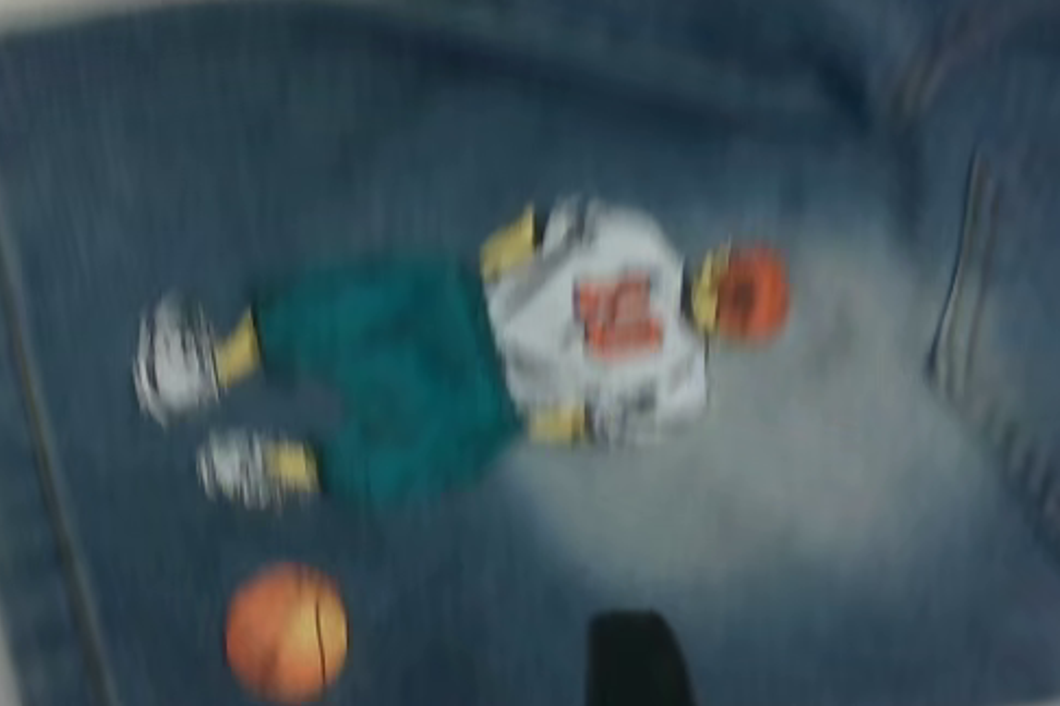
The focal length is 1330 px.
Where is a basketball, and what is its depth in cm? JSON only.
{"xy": [288, 633], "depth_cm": 25.6}
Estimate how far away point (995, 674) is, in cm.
28.4
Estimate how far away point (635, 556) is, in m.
0.273
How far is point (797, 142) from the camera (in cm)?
29.4
